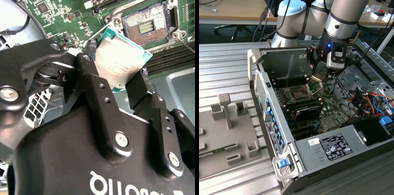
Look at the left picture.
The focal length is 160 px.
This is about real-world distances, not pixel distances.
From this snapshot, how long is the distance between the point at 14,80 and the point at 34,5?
0.19 meters

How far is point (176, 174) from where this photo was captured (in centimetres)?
6.8

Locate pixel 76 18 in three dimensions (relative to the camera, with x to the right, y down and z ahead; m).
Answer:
(-0.028, -0.107, 0.218)

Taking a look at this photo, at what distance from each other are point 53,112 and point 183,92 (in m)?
0.24

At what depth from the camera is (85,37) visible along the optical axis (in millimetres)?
236

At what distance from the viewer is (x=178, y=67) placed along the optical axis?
259mm

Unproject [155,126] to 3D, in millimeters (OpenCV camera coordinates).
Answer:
(34, 17, 94)

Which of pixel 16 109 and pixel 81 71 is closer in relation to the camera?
pixel 16 109

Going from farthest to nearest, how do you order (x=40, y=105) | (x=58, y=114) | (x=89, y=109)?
(x=58, y=114)
(x=40, y=105)
(x=89, y=109)

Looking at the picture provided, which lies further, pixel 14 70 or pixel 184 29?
pixel 184 29

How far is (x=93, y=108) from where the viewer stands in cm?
8.2

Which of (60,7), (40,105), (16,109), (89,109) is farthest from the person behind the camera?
(40,105)

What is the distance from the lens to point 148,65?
0.26 metres

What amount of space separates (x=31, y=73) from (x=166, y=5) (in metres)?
0.20

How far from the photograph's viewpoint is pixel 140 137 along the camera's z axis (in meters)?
0.08

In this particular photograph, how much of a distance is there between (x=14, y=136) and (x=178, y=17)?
233mm

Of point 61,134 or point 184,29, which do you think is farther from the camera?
point 184,29

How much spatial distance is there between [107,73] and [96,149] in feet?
0.32

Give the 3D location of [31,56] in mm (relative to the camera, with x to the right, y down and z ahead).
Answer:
(-35, -22, 87)

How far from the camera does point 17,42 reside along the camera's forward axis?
255 mm

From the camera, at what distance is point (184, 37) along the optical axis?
8.83 inches

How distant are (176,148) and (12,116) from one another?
7.6 cm

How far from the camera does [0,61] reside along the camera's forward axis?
7.3cm
